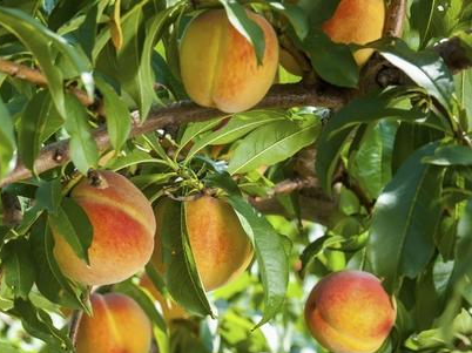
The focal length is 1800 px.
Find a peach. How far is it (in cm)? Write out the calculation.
Pixel: (109, 231)
Opposite edges: (95, 285), (123, 177)
Size in pixels = √((123 - 95)² + (285 - 177)²) = 112 px
Real size ≈ 7.3 cm
Depth = focal length · real size / size in pixels = 1800 · 7.3 / 112 = 117.3 cm
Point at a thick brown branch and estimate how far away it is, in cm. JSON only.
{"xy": [146, 127], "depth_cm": 117.0}
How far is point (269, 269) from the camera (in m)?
1.199
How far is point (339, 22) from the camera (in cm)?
120.6
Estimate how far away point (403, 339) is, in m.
1.340
